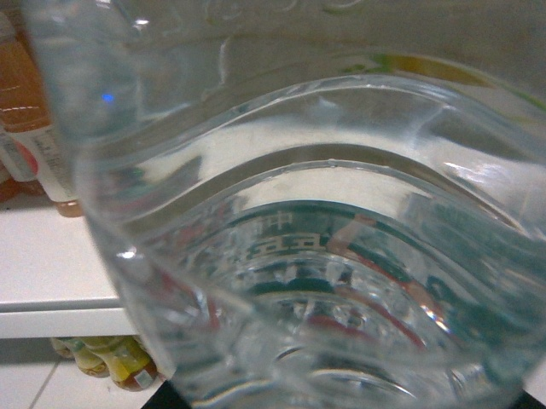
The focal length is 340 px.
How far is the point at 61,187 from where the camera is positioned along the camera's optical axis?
1.202 ft

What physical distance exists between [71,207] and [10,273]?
8.9cm

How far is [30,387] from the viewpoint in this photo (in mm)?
546

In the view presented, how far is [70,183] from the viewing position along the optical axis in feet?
1.200

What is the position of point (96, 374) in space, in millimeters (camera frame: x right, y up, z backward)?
(-284, -254, -529)

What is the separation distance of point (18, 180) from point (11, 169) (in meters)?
0.016

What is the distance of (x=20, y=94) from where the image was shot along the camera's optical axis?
1.024ft

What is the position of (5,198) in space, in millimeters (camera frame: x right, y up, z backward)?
(-355, 19, -441)

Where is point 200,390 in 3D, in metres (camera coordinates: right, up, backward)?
(-0.019, -0.044, -0.083)

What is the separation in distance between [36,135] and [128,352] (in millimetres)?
309

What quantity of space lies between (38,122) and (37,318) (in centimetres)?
18.3

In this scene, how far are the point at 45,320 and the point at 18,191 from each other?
0.230 metres

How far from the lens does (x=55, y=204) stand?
0.392 m

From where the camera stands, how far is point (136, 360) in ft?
1.597

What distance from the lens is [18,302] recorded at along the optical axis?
304 mm

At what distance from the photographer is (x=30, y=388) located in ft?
1.785

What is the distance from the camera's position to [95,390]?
0.527 m

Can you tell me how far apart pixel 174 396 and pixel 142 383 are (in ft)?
1.648
